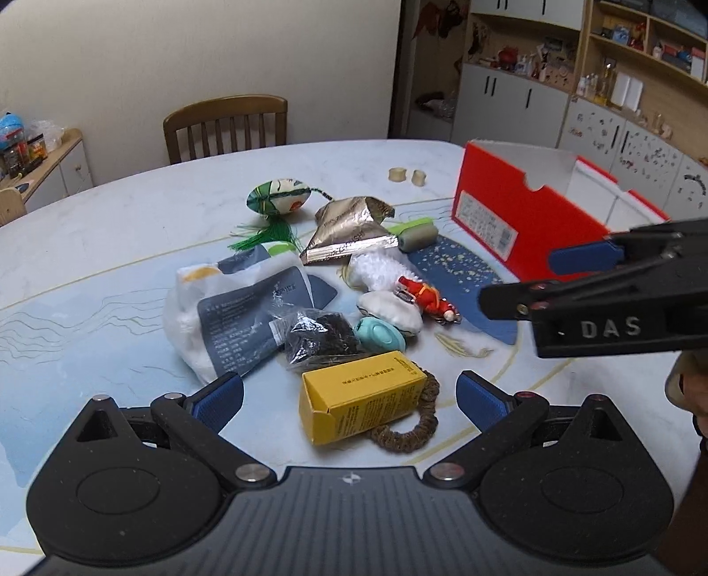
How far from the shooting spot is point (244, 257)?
22.8 centimetres

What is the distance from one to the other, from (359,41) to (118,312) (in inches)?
53.06

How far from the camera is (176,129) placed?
90.2 centimetres

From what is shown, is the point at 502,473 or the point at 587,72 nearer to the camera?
the point at 502,473

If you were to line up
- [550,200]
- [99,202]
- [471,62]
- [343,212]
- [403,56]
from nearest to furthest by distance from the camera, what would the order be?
1. [550,200]
2. [343,212]
3. [99,202]
4. [471,62]
5. [403,56]

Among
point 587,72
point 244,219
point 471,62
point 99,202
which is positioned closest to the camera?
point 244,219

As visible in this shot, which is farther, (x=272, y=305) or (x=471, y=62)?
(x=471, y=62)

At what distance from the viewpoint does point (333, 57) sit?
1.08m

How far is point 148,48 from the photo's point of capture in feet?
2.40

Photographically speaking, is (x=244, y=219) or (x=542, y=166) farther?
(x=542, y=166)

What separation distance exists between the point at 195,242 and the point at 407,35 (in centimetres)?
324.3

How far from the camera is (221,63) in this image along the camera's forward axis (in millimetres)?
907

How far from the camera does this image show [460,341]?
26.5cm

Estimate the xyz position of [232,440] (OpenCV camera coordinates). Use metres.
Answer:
(-0.076, 0.093, 0.188)

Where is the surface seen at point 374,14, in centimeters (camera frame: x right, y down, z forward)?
(9.6, -114.9, 99.9)

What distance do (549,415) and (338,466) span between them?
13.9cm

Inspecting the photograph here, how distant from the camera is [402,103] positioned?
9.482 feet

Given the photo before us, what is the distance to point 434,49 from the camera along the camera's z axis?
246.3cm

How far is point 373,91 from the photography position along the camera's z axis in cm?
125.6

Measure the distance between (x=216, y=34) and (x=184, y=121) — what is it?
34.9 centimetres

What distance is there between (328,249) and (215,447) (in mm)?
268

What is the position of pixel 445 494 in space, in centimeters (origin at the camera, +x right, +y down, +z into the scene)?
(1.8, 3.8, 5.3)

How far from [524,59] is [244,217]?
277.3 cm
